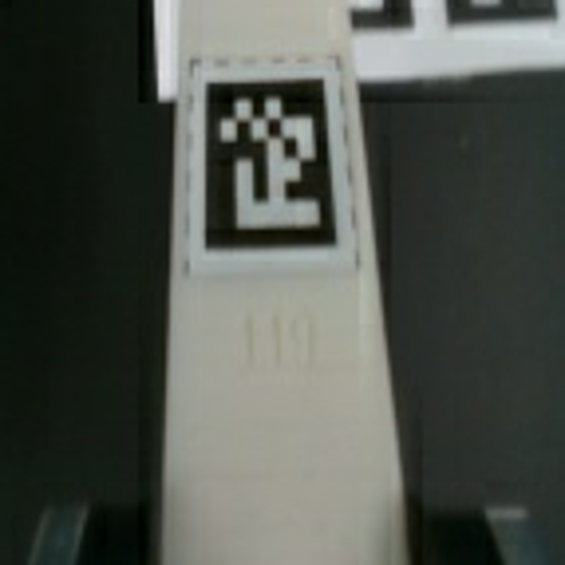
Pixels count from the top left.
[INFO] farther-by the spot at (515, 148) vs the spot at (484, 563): 16.4 cm
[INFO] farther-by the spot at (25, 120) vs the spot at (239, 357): 11.8 cm
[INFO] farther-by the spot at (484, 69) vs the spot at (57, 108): 3.8 cm
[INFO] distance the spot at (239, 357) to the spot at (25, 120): 14.8 cm
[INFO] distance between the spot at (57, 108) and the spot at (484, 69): 16.1 cm
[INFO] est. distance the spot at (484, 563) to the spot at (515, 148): 18.3 cm
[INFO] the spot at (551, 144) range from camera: 24.9 cm
